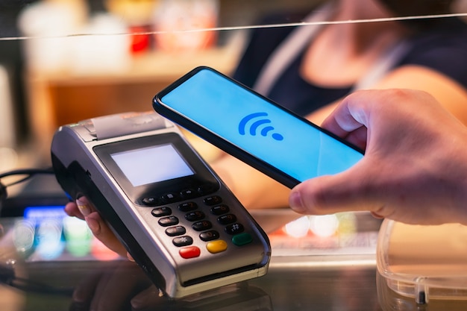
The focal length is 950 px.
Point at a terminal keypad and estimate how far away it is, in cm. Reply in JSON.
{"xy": [199, 222], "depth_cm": 70.9}
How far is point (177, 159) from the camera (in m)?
0.768
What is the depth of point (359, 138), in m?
0.756
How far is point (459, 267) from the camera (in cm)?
72.6
